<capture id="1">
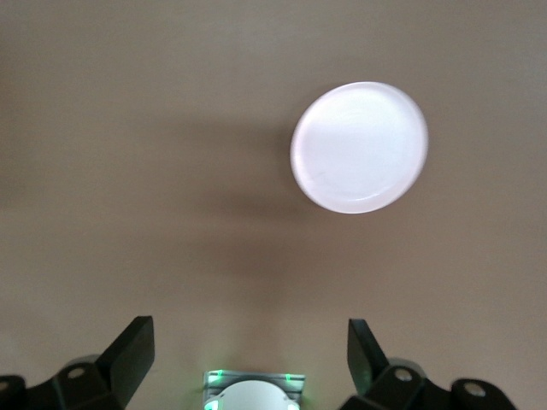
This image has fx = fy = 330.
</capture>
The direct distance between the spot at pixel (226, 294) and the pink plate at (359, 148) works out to 324 mm.
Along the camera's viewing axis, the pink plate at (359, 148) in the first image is 473 mm out.
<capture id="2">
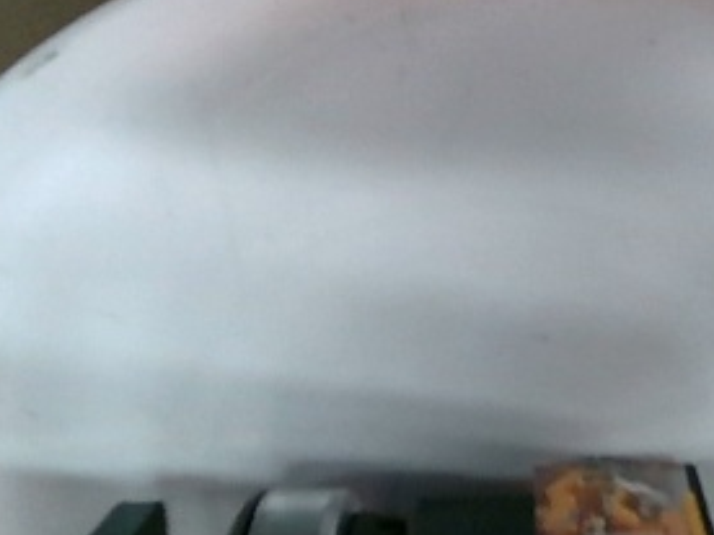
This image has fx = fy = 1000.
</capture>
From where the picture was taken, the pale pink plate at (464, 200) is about 138 mm away.
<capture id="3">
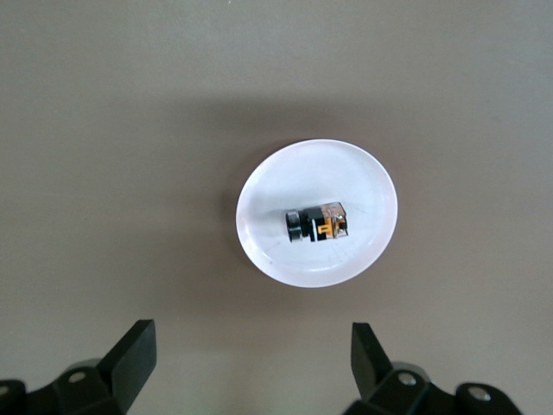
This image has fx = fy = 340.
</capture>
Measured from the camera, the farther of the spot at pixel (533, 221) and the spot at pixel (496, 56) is the spot at pixel (533, 221).
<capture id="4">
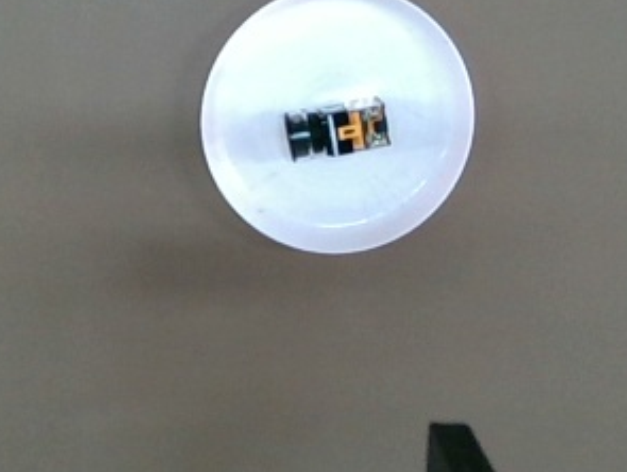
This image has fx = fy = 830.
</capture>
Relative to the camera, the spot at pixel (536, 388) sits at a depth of 653 mm.
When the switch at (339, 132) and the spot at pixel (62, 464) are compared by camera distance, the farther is the spot at pixel (62, 464).
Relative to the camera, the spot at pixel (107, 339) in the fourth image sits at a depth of 607 mm.
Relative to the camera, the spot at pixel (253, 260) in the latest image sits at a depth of 601 mm.
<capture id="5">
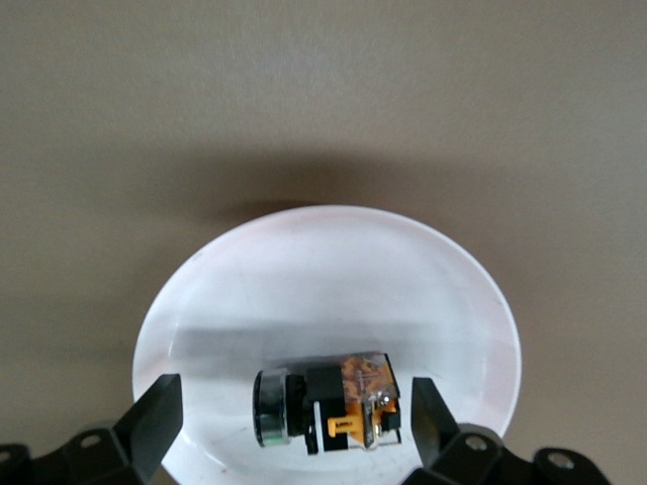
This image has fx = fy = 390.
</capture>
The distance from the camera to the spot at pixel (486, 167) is 181 mm.
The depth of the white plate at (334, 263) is 185 mm.
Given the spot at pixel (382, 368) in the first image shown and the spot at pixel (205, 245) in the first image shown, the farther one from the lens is the spot at pixel (205, 245) in the first image shown.
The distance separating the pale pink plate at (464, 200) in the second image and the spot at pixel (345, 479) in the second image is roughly 49 mm.
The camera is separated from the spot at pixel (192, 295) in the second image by 149 mm.
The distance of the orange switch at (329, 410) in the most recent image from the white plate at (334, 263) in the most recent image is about 66 mm.
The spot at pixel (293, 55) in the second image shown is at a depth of 130 mm.
